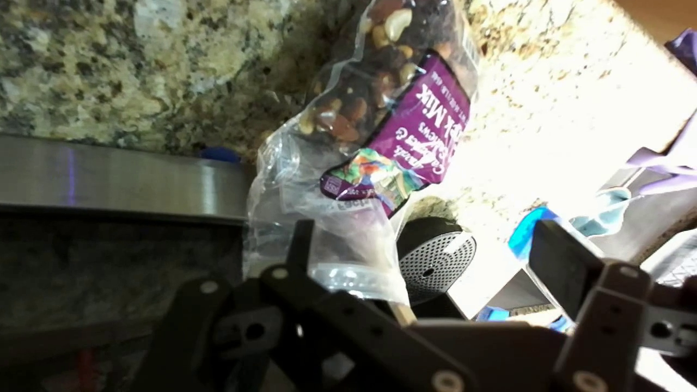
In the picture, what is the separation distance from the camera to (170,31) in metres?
0.20

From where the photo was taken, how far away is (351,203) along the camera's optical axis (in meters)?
0.23

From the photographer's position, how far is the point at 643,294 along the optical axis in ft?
0.35

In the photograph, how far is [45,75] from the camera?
0.19m

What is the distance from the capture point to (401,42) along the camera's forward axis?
0.638ft

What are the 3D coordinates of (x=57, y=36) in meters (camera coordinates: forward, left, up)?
(0.179, 0.131, 0.072)

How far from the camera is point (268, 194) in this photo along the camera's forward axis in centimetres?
19.0

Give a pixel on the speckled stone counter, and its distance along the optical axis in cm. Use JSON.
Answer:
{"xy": [136, 81], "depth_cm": 20.5}

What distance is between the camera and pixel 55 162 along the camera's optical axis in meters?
0.17

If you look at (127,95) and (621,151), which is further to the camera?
(621,151)

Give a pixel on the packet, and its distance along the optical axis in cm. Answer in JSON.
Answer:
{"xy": [431, 124], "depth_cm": 21.1}

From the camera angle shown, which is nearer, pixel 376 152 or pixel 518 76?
pixel 376 152

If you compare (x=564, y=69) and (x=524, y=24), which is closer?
(x=524, y=24)

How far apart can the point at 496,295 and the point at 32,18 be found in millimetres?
676

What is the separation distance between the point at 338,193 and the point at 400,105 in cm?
5.8

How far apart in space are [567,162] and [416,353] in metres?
0.44

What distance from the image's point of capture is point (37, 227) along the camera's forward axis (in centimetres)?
23.5

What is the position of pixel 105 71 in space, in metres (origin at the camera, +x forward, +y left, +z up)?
(0.196, 0.120, 0.062)

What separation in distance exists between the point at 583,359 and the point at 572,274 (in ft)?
0.21
